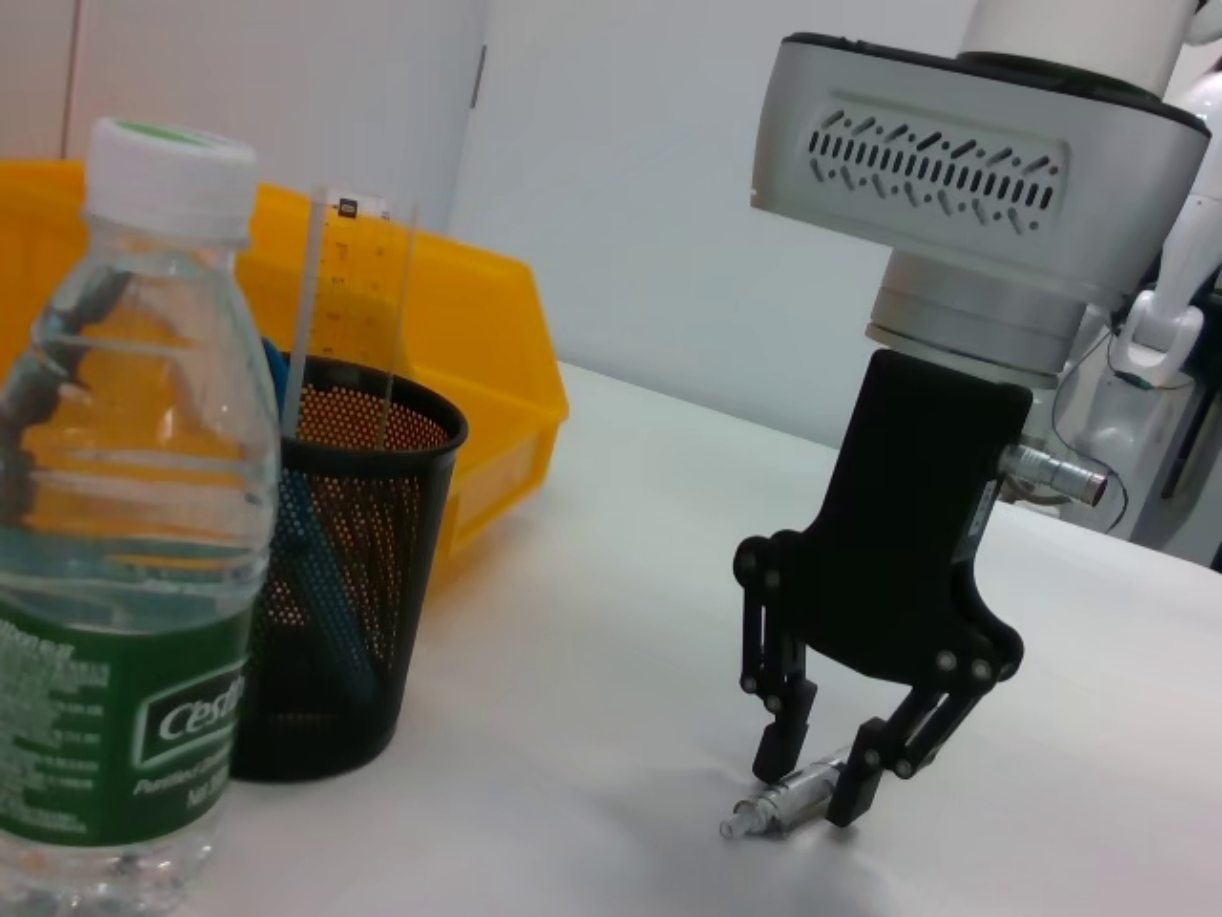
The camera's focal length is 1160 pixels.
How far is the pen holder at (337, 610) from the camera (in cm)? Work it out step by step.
Real size ~ 12.3 cm
Edges: (291, 781), (387, 387)
Apparent size = sqrt((387 - 291)**2 + (781 - 387)**2) = 406 px
Distance from the camera = focal length * real size / apparent size = 1160 * 12.3 / 406 = 35.1 cm
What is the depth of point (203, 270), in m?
0.231
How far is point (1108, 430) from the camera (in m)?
1.795
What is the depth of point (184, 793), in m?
0.262
